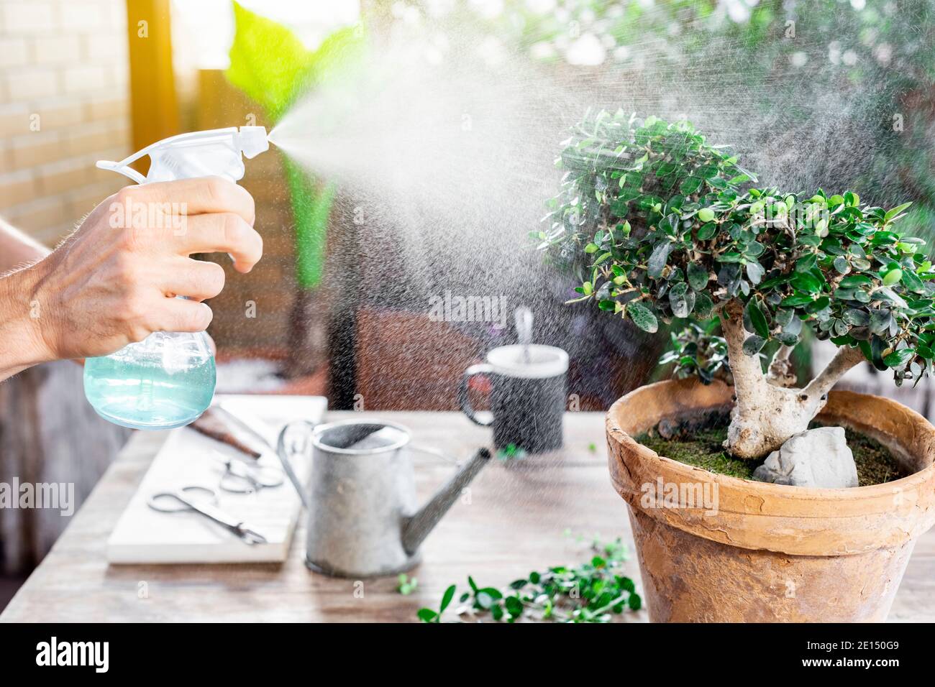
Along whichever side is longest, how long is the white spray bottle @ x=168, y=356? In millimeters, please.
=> roughly 199 mm
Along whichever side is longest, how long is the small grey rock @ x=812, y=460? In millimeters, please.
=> roughly 64 mm
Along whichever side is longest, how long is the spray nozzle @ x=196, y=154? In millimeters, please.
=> roughly 104 mm
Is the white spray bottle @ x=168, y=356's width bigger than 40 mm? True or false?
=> true
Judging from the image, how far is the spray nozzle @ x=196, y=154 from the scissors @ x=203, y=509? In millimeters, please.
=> roughly 319 mm
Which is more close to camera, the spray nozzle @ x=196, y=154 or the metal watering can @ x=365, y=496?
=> the spray nozzle
